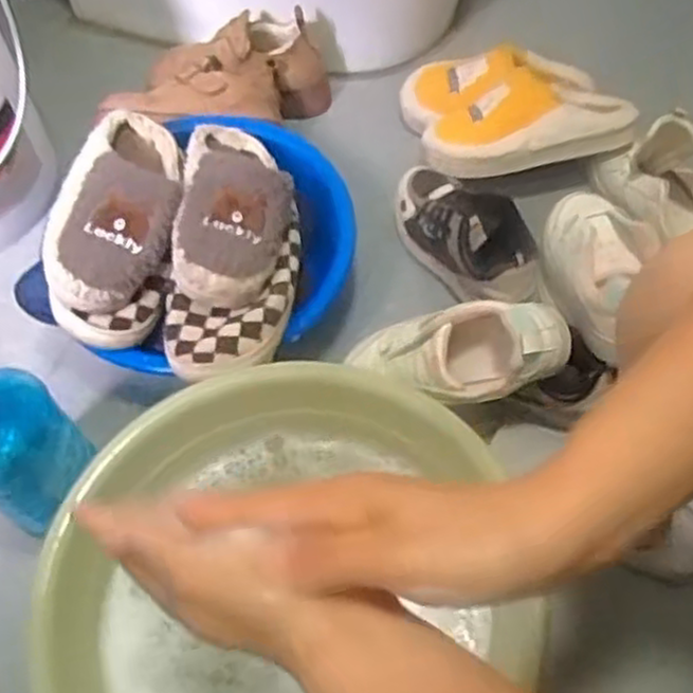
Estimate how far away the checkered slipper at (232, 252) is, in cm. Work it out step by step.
Opposite edges: (226, 126), (200, 381)
Physical size across the view ≈ 26.4 cm
Size in pixels = √((226 - 200)² + (381 - 126)²) = 256 px
Focal length ≈ 770 px
Distance = focal length × physical size / size in pixels = 770 × 26.4 / 256 = 79.4 cm
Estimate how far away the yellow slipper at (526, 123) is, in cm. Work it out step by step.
Opposite edges: (425, 157), (636, 109)
Physical size across the view ≈ 26.2 cm
Size in pixels = √((636 - 425)² + (157 - 109)²) = 216 px
Distance = focal length × physical size / size in pixels = 770 × 26.2 / 216 = 93.4 cm
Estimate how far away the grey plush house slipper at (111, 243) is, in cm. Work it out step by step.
Opposite edges: (130, 112), (90, 346)
Physical size across the view ≈ 24.7 cm
Size in pixels = √((130 - 90)² + (346 - 112)²) = 237 px
Distance = focal length × physical size / size in pixels = 770 × 24.7 / 237 = 80.2 cm
